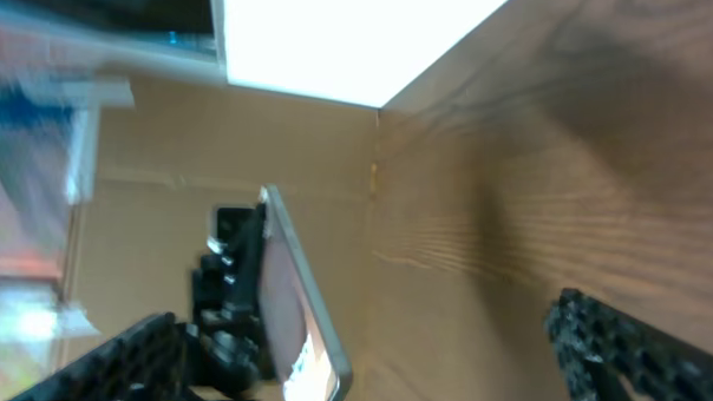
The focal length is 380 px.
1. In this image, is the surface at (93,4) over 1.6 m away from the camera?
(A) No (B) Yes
A
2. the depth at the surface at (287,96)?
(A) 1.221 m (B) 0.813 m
B
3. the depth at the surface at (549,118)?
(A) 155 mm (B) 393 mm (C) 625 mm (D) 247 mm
B
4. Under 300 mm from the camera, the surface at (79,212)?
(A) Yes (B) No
B
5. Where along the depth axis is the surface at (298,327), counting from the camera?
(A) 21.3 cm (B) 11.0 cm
A
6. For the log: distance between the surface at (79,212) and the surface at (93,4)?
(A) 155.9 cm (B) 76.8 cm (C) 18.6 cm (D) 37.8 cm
D
